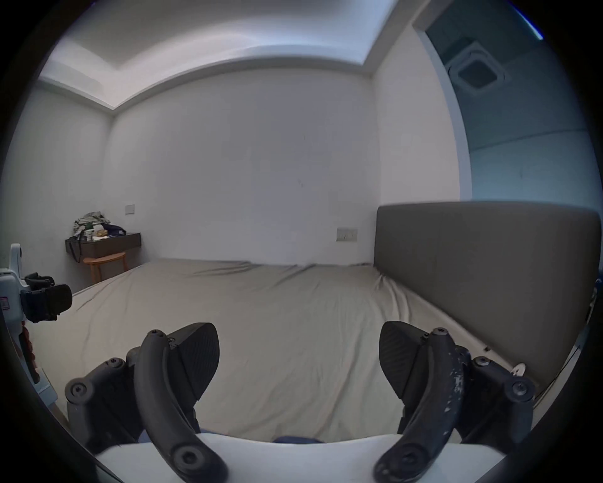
Identify whichever of point (265, 383) and point (181, 308) lies farther from the camera. Format: JSON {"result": "point (181, 308)"}
depth from camera for point (361, 180)
[centimeters] Format: JSON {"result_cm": 136.7}
Between point (181, 308) and point (235, 216), what's the distance (centimeters)? Format: JSON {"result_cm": 87.8}
How far back from the lens is point (234, 139) (centimeters)? Format: JSON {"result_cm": 127.1}
From the camera, how far is point (235, 216) (centimeters)? Format: JSON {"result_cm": 136.8}
Hey, which is nearer the camera, point (433, 363) or point (301, 317)? Format: JSON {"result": "point (433, 363)"}
